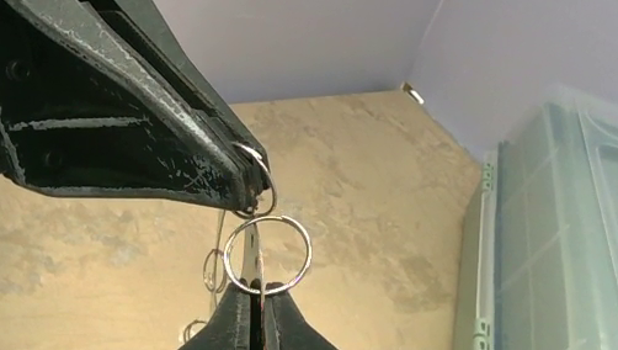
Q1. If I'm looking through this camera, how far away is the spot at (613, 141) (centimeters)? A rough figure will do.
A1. I'd say 54 cm.

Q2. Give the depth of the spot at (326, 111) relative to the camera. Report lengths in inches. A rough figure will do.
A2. The camera is 33 in from the spot at (326, 111).

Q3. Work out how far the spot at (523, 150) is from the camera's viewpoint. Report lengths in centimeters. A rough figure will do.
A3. 60 cm from the camera.

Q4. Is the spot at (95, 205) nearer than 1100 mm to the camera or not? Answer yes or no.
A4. yes

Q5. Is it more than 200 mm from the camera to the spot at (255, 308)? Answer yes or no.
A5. no

